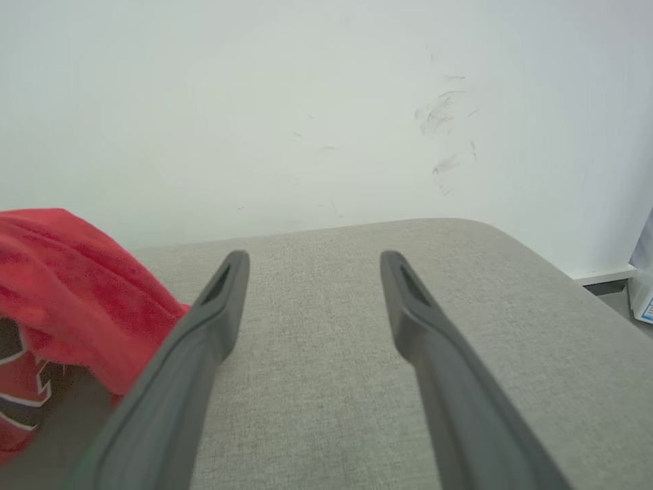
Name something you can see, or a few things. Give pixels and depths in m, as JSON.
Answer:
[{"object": "garment", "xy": [35, 272], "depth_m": 0.119}, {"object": "white wall", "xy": [286, 102], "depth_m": 0.506}]

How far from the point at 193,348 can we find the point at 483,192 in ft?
2.172

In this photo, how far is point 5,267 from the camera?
120 mm

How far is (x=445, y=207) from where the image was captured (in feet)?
2.084

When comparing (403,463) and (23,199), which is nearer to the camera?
(403,463)

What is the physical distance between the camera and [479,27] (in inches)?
19.72

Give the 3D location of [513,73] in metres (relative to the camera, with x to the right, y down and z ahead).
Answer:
(0.305, -0.280, 0.541)

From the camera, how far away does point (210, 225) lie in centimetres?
57.6

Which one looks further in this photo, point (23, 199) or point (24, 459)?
point (23, 199)

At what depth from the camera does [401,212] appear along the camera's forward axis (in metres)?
0.625

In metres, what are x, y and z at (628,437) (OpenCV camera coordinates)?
(0.180, 0.114, 0.195)

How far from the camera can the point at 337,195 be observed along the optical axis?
59.0cm

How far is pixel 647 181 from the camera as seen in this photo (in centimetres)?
68.5

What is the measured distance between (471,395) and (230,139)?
52.5 centimetres

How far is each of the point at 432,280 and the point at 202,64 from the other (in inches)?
16.92

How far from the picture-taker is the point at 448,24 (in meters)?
0.492

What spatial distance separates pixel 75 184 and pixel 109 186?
5.3 cm

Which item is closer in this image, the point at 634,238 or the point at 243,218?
the point at 243,218
